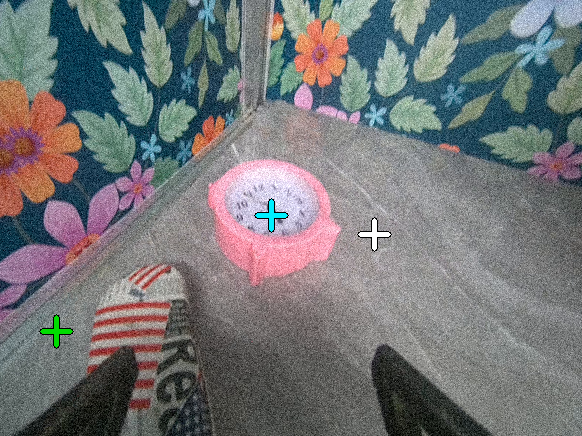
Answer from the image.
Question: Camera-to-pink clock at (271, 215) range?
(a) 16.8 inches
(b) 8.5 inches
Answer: (b)

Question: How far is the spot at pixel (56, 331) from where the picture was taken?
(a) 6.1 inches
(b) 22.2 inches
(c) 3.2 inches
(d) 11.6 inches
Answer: (a)

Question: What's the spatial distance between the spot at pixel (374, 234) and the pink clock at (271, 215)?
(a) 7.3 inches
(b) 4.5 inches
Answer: (b)

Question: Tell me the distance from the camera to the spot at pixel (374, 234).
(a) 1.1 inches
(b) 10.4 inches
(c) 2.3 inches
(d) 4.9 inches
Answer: (b)

